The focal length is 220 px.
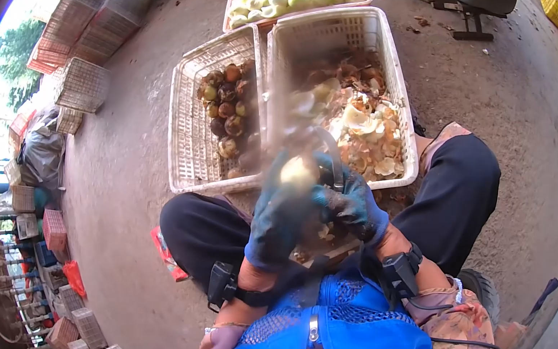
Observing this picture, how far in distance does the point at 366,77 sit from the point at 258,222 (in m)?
0.56

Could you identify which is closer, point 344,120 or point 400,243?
point 400,243

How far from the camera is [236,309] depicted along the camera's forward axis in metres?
0.31

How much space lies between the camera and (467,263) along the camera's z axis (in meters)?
0.53

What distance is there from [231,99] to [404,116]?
0.62 metres

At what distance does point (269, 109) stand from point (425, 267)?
48.3 cm

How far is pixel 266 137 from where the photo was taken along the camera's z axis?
54.1cm

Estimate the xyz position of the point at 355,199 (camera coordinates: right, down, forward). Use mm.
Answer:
(104, 34, 287)

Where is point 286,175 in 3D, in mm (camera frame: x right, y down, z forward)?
(11, 2, 314)

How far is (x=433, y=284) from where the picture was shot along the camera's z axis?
24.1 centimetres

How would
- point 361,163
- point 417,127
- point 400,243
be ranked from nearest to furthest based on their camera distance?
point 400,243 → point 361,163 → point 417,127

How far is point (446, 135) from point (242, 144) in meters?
0.70

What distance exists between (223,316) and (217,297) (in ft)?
0.15

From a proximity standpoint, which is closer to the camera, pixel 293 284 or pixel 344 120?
pixel 293 284

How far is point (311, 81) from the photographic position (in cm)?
67.7

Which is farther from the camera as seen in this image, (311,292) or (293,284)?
(293,284)

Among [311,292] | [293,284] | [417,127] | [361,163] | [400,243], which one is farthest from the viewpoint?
[417,127]

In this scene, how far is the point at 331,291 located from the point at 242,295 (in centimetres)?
14.1

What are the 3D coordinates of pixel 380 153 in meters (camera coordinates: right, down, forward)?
(0.243, -0.054, 0.494)

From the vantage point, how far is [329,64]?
0.66 metres

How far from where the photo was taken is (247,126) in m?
0.86

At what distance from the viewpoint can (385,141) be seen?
50.6 centimetres

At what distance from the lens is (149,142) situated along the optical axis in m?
1.07
